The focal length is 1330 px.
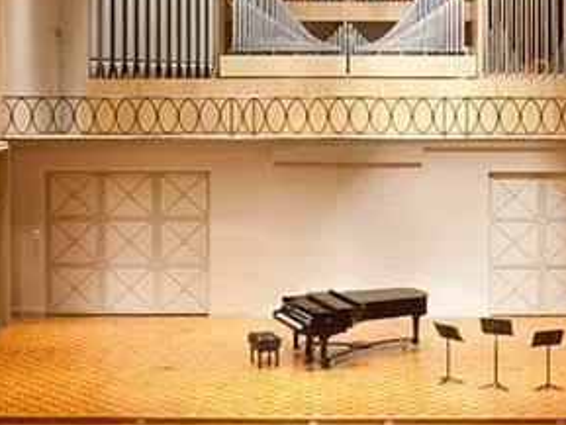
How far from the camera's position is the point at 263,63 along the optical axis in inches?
744

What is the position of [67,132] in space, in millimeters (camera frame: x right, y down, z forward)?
(-3086, -1158, 19296)

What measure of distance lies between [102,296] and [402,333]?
4472mm

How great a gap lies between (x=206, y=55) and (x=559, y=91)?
505cm

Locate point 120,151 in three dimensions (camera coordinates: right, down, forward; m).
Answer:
(-2.24, -0.84, 18.56)

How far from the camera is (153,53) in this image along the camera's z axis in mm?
18944

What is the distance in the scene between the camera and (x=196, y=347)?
16.5m

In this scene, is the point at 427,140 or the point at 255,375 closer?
the point at 255,375

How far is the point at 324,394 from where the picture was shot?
1372 centimetres

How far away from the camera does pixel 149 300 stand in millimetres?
19110

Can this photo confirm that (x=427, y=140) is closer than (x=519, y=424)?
No

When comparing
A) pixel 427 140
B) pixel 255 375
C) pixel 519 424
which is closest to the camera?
pixel 519 424

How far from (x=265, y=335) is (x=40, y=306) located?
16.5ft

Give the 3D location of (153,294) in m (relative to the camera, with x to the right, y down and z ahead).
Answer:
(-1.83, 1.16, 19.10)

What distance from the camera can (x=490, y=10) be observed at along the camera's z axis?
1899 cm

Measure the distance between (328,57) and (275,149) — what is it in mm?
1538

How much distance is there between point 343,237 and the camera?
18820 millimetres

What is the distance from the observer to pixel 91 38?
19.6 meters

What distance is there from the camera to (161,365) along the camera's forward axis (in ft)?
50.4

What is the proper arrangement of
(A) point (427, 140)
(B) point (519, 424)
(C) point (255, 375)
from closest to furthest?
(B) point (519, 424) → (C) point (255, 375) → (A) point (427, 140)

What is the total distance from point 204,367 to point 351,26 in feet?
21.5

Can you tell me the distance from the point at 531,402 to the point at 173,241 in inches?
282
